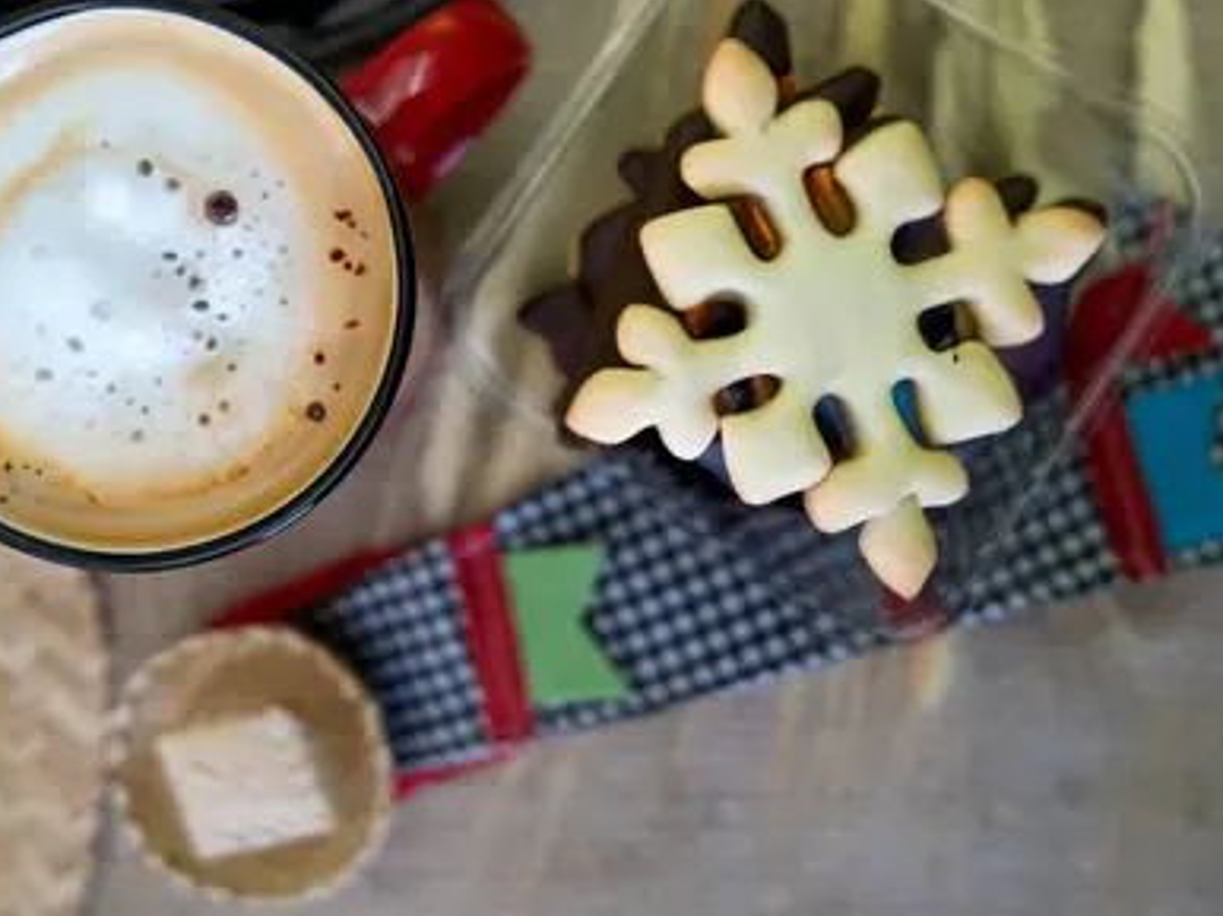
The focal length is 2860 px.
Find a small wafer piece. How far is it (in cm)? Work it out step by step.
Location: (245, 784)
Endpoints: (160, 768), (327, 800)
Size in pixels = √((327 - 160)² + (800 - 768)²) = 170 px
Physical size ≈ 3.2 cm
Distance = focal length · physical size / size in pixels = 2860 · 3.2 / 170 = 53.8 cm
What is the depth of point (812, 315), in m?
0.45
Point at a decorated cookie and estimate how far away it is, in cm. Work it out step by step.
Location: (825, 296)
Endpoints: (704, 80), (933, 562)
Size in pixels = √((933 - 704)² + (562 - 80)²) = 534 px
Physical size ≈ 8.4 cm
Distance = focal length · physical size / size in pixels = 2860 · 8.4 / 534 = 45.0 cm
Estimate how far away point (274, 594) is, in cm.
54.0
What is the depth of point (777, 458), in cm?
44.8
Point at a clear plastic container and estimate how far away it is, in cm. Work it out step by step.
Location: (822, 42)
Endpoints: (537, 144), (1196, 182)
Size in pixels = √((1196 - 537)² + (182 - 144)²) = 660 px
Physical size ≈ 12.1 cm
Distance = focal length · physical size / size in pixels = 2860 · 12.1 / 660 = 52.4 cm
